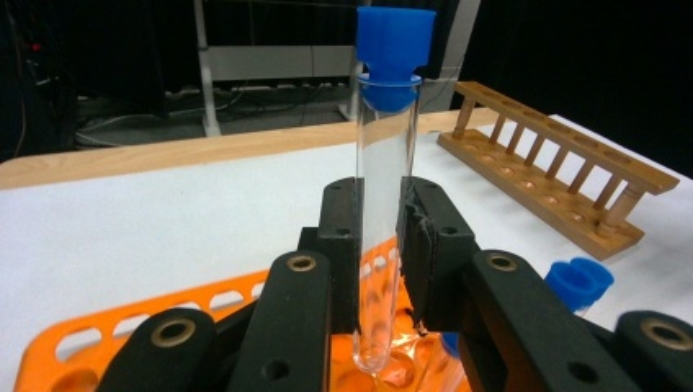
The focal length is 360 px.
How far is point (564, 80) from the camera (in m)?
1.136
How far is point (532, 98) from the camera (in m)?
1.257
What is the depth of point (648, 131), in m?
0.932
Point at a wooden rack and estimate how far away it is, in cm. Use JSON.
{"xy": [595, 226], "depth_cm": 34.9}
